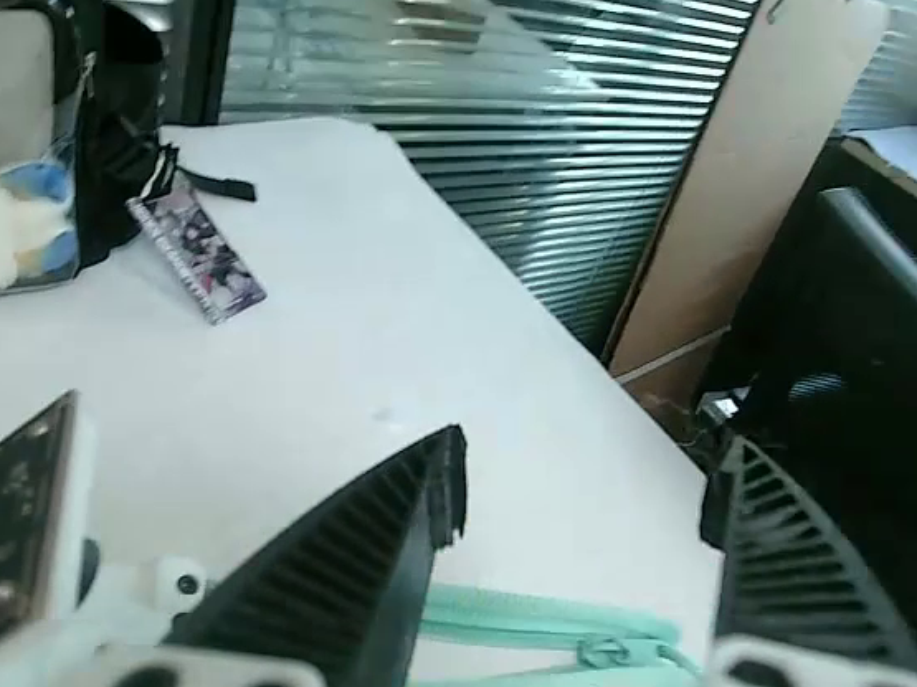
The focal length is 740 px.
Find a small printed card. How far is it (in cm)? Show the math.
Position in the image: (212, 271)
Opposite edges: (158, 196), (239, 311)
Apparent span = √((239 − 158)² + (311 − 196)²) = 141 px
True span ≈ 9.5 cm
Depth = focal length × true span ÷ apparent span = 740 × 9.5 ÷ 141 = 49.9 cm
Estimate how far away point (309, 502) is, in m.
0.43
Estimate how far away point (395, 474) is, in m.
0.12
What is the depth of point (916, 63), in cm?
143.0
